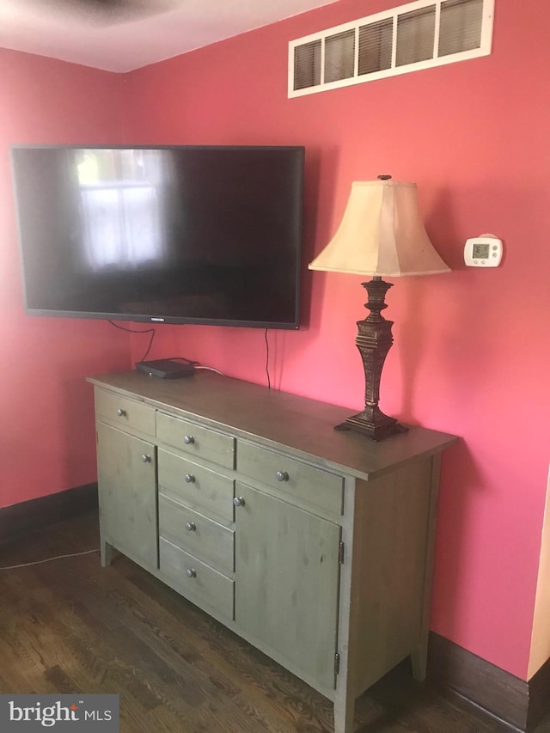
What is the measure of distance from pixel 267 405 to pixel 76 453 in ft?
4.64

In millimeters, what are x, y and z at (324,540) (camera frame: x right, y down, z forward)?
(147, 518, 1759)

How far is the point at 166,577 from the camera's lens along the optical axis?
94.3 inches

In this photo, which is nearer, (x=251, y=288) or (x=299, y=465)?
(x=299, y=465)

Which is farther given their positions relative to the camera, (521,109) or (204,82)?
(204,82)

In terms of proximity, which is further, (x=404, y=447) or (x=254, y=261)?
(x=254, y=261)

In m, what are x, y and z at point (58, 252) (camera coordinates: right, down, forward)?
(-0.95, -0.50, 2.59)

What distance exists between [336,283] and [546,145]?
0.85m

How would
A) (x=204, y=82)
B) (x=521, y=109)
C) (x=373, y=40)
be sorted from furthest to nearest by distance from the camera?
(x=204, y=82) → (x=373, y=40) → (x=521, y=109)

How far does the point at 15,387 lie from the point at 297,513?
1741 millimetres

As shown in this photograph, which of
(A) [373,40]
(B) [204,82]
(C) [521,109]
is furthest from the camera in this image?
(B) [204,82]

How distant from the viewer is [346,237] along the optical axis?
70.3 inches

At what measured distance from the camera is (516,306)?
177cm

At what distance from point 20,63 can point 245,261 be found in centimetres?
148

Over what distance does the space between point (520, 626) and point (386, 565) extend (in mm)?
475

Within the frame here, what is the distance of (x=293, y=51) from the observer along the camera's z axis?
2.25 m

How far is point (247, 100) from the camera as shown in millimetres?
2469

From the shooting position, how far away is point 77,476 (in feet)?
10.5

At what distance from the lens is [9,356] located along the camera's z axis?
2854 mm

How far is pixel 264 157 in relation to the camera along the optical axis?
7.32ft

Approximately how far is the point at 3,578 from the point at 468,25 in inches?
110

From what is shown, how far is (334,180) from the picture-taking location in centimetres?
220

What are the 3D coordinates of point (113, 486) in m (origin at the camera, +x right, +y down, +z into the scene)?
(-0.71, 0.53, 2.60)
